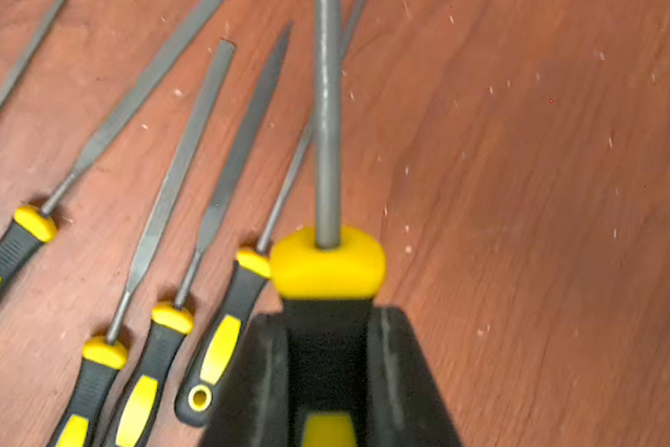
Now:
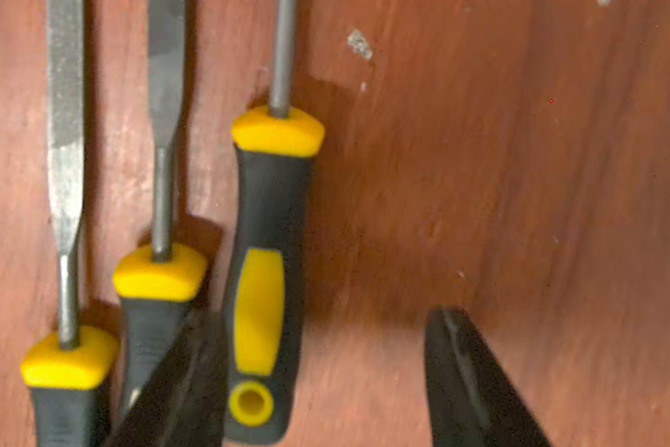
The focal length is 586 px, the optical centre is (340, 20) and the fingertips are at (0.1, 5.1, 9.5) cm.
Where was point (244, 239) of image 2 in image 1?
[224, 310]
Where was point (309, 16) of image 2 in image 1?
[285, 211]
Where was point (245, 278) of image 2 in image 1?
[221, 329]
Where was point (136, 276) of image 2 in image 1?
[165, 312]
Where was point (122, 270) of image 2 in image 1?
[157, 308]
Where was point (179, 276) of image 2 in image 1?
[186, 320]
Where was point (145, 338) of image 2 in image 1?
[157, 348]
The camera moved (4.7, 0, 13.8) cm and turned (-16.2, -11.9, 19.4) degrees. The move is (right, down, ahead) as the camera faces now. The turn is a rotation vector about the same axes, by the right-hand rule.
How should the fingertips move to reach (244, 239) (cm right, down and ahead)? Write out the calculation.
In image 1: (224, 310)
Lens distortion: small, but non-square pixels can throw off triangulation
Depth ≈ 10.8 cm
Right of the camera ≈ -1.8 cm
Down from the camera ≈ 3.8 cm
Offset = (right, down, depth) - fingertips = (-1.8, 3.8, 10.8) - (0.1, 5.1, 9.5) = (-1.9, -1.3, 1.3) cm
Between the fingers? no
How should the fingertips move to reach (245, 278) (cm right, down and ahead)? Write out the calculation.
In image 1: (221, 329)
Lens distortion: small, but non-square pixels can throw off triangulation
Depth ≈ 10.8 cm
Right of the camera ≈ -1.8 cm
Down from the camera ≈ 4.4 cm
Offset = (right, down, depth) - fingertips = (-1.8, 4.4, 10.8) - (0.1, 5.1, 9.5) = (-1.9, -0.7, 1.3) cm
Between the fingers? maybe
